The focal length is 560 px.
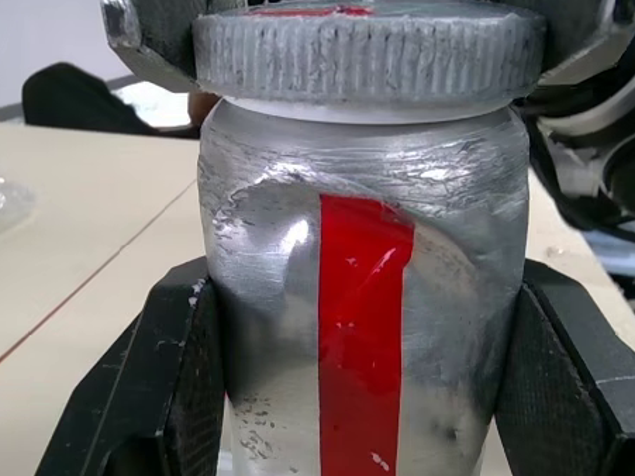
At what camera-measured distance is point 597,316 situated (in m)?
0.073

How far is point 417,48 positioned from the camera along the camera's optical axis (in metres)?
0.060

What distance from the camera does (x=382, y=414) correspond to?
0.256ft

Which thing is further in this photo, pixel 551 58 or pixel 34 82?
pixel 34 82

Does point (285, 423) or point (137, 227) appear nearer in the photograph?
point (285, 423)

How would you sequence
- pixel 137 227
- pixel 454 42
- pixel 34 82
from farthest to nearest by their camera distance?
pixel 34 82
pixel 137 227
pixel 454 42

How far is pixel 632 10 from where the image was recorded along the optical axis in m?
0.061

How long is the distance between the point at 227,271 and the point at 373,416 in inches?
1.14

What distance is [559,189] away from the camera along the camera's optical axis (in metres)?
0.284

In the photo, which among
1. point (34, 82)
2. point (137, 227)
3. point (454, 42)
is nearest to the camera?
point (454, 42)

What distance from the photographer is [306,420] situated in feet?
0.266

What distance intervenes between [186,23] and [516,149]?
48 millimetres

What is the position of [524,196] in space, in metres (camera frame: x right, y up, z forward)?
(0.028, 0.006, 0.075)

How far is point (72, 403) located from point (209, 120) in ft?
0.133

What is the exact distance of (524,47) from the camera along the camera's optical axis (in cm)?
6.5

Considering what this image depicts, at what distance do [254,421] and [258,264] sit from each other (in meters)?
0.028

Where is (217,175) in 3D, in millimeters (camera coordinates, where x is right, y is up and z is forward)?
(-13, 8, 74)

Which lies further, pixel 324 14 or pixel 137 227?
pixel 137 227

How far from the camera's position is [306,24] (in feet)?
0.198

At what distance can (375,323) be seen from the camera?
73mm

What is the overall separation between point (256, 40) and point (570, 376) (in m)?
0.053

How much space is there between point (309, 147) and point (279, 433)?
0.145 feet

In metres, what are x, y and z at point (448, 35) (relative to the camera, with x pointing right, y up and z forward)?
(0.014, 0.022, 0.060)
